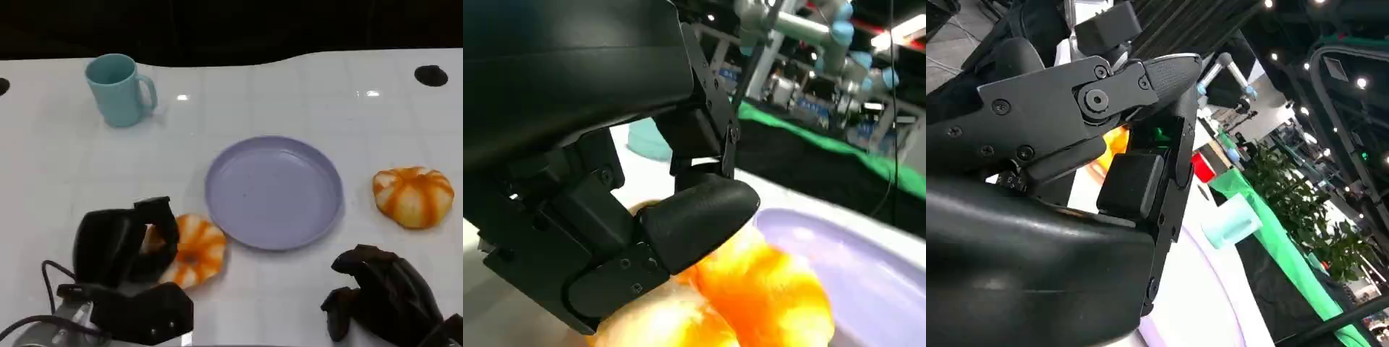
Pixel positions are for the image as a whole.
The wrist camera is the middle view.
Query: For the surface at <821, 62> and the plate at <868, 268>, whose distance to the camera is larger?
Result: The surface at <821, 62>.
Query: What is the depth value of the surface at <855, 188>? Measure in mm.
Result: 726 millimetres.
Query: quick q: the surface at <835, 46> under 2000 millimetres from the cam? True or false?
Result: True.
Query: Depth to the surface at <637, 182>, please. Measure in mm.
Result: 295 millimetres.
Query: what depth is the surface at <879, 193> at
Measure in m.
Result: 0.720 metres.
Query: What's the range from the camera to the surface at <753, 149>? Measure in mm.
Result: 750 millimetres.
